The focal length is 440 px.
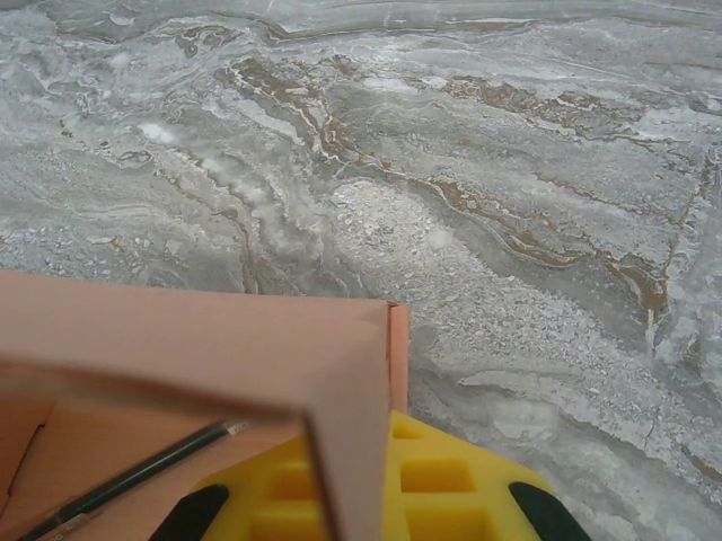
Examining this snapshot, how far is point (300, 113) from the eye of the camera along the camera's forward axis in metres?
0.288

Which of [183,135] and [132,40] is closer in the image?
[183,135]

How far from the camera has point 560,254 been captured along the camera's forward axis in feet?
0.686

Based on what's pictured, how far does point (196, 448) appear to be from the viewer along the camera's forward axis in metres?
0.175

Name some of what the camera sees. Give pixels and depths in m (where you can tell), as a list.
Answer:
- paper box [339, 372]
- thin black pen [135, 473]: 0.169 m

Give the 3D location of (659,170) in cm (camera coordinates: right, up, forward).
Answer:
(16.0, 5.4, 23.5)

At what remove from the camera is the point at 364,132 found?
0.272 meters

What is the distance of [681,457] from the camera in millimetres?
155

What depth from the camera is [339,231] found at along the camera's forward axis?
0.228 m

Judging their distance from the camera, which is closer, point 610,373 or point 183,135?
point 610,373

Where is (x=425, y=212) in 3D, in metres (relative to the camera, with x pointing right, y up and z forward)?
(0.033, 0.031, 0.231)

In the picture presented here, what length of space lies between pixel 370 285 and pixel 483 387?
0.067 metres

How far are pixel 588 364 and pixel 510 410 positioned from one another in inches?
1.53

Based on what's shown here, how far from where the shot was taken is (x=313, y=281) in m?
0.211

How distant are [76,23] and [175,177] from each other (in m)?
0.254

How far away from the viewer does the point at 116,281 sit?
8.68 inches

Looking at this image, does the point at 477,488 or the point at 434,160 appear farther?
the point at 434,160

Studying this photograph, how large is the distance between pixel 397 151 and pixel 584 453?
18.0 cm
